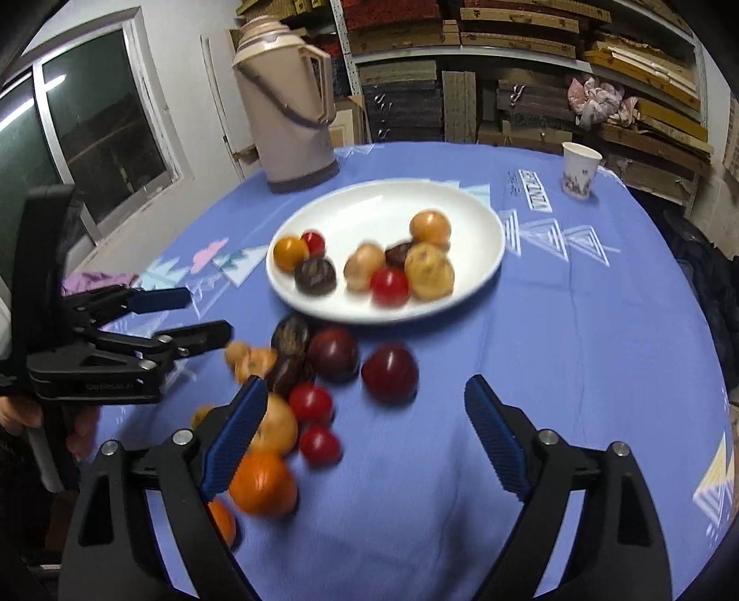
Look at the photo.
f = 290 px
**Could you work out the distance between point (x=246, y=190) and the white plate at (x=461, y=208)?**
Straight line: 19.6 inches.

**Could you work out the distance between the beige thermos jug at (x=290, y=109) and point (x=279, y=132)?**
Straight line: 2.2 inches.

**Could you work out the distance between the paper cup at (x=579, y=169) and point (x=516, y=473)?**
Straight line: 18.5 inches.

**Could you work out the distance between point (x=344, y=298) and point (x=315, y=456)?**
Straight line: 5.9 inches.

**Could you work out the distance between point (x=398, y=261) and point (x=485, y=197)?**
Straight line: 8.9 inches.

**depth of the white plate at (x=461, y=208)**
I'd say 13.0 inches.

